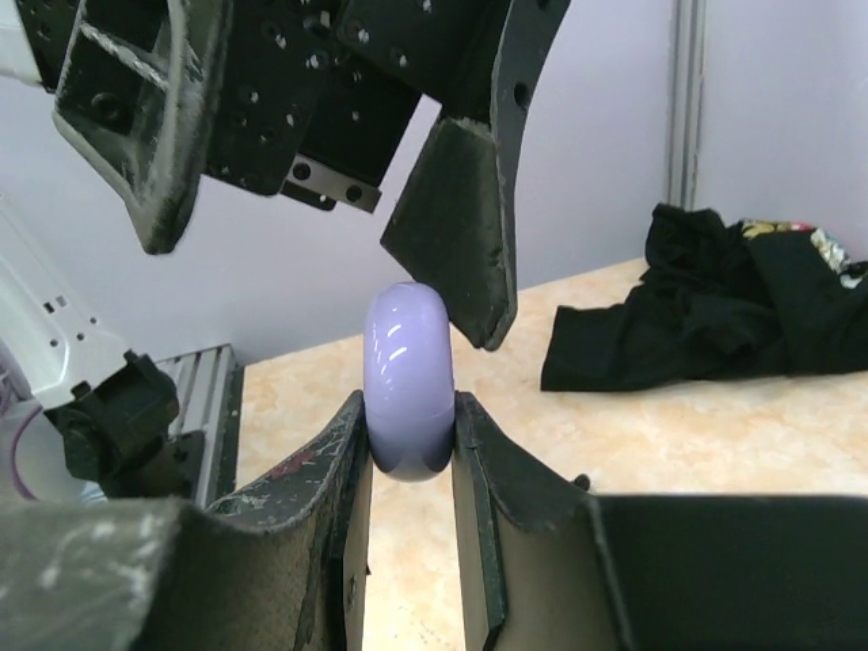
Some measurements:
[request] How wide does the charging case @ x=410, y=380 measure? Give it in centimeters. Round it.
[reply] 2 cm
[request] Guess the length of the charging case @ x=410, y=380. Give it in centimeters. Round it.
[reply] 5 cm
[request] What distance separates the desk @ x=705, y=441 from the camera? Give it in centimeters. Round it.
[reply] 47 cm
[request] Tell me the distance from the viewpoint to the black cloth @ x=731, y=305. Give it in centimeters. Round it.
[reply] 52 cm
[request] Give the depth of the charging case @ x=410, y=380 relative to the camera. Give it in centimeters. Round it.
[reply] 11 cm
